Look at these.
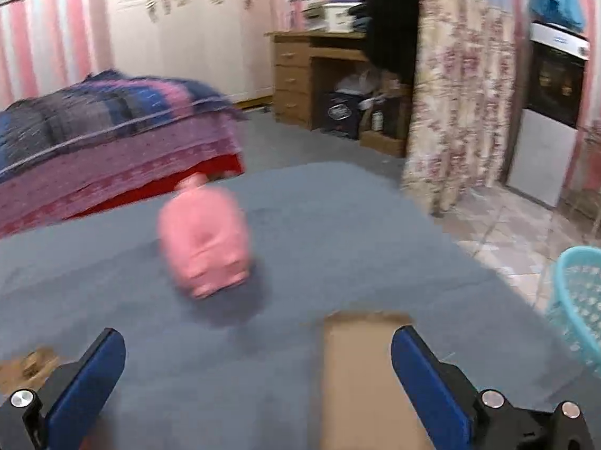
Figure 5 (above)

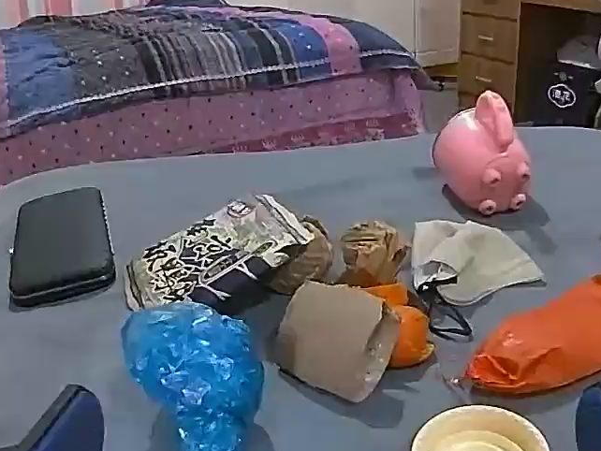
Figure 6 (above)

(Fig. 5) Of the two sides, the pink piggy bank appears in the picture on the left.
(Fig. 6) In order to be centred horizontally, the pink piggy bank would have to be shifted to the left.
